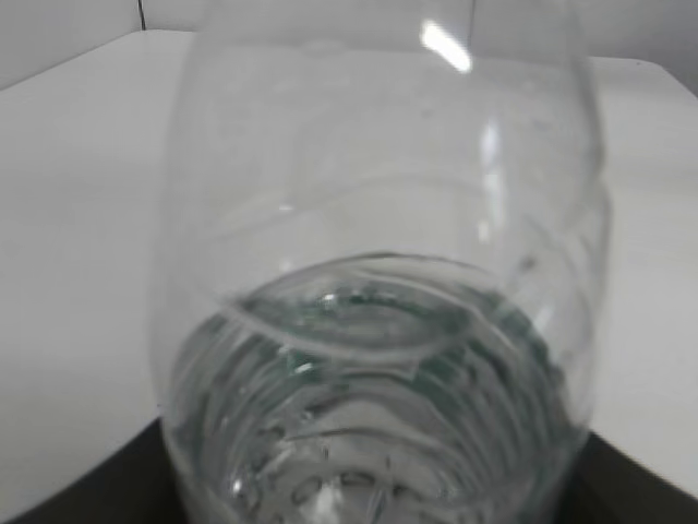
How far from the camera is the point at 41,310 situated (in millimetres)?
223

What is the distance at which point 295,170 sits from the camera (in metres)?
0.318

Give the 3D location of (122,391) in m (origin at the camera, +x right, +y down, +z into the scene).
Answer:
(-0.080, 0.052, 0.192)

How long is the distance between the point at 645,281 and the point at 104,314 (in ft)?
0.802

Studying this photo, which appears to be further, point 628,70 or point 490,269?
point 628,70

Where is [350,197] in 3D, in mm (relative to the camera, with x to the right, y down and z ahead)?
(1, -26, 299)

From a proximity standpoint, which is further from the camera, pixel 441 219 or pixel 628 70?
pixel 628 70

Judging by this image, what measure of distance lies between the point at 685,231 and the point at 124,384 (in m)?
0.288

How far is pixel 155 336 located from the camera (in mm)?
214

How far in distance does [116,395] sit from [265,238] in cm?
10.1

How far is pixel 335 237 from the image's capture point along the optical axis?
0.267 metres

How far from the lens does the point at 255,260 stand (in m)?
0.249

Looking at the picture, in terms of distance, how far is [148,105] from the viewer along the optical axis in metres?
0.404

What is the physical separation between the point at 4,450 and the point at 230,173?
0.182 m

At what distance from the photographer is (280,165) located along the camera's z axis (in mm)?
322

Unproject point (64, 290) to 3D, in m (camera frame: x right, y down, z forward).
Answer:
(-0.122, 0.020, 0.233)

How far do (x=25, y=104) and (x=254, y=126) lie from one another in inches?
7.00

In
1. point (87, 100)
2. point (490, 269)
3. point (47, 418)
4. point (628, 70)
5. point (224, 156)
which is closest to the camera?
point (47, 418)

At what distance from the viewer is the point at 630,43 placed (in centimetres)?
54.3

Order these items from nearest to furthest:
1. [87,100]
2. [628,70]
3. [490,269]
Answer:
1. [490,269]
2. [87,100]
3. [628,70]

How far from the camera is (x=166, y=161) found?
0.331 meters

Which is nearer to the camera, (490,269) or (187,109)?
(490,269)

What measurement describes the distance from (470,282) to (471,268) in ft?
0.038
